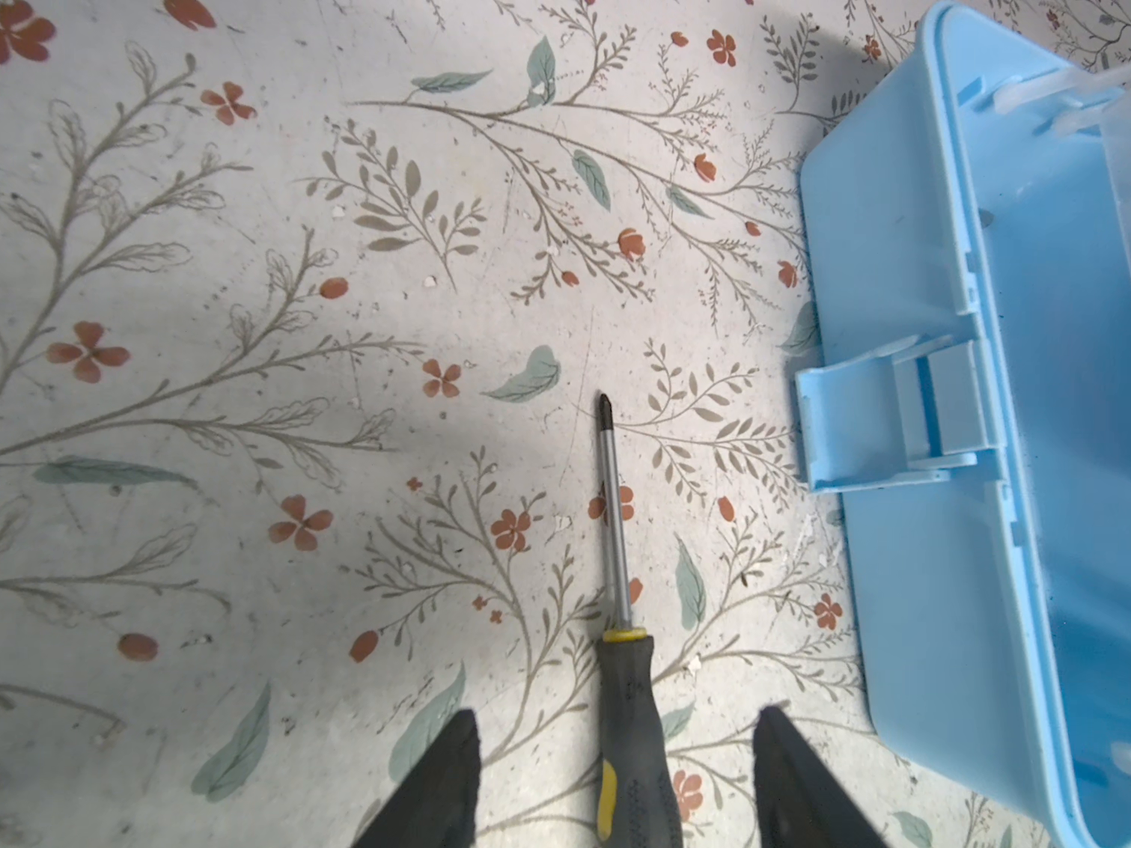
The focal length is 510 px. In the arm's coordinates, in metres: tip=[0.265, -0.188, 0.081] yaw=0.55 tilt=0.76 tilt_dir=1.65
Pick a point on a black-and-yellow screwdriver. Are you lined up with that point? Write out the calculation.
Black-and-yellow screwdriver: pixel (637, 818)
Where the gripper would land, going straight down: (520, 668)
Offset right in the image ≈ 0.030 m
Offset up in the image ≈ -0.036 m
Image right, in the arm's axes = (cos(yaw), sin(yaw)) = (cos(0.55), sin(0.55)) = (0.853, 0.523)
Image up, in the arm's axes = (-sin(yaw), cos(yaw)) = (-0.523, 0.853)
Move = offset right × image right + offset up × image up = 0.030 × (0.853, 0.523) + (-0.036) × (-0.523, 0.853) = (0.044, -0.015) m
New position = tip + move = (0.265, -0.188) + (0.044, -0.015) = (0.309, -0.203) m
Distance to move = √(0.044² + (-0.015)²) = 0.046 m
Lined up (within 0.02 m)? 0.046 ≥ 0.02, so no
